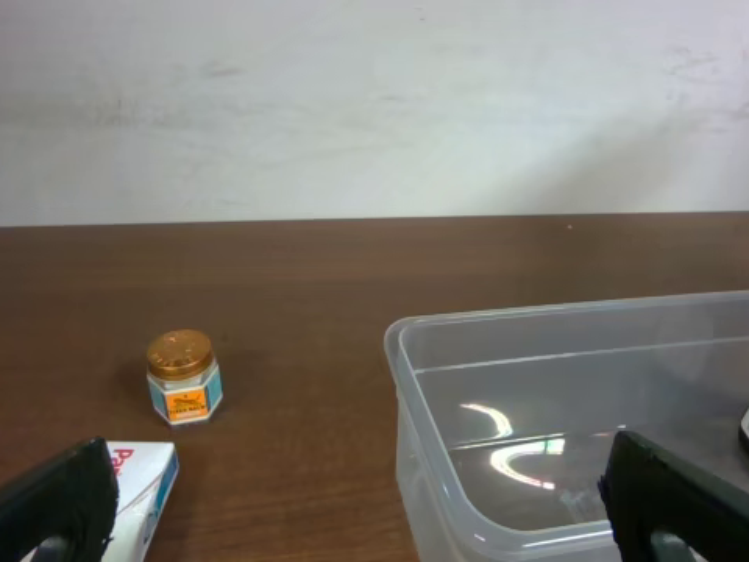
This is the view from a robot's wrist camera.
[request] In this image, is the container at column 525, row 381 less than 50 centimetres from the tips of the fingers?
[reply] yes
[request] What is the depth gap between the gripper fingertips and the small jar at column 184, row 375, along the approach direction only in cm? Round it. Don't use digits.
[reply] eighteen centimetres
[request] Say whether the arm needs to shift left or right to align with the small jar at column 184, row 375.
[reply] left
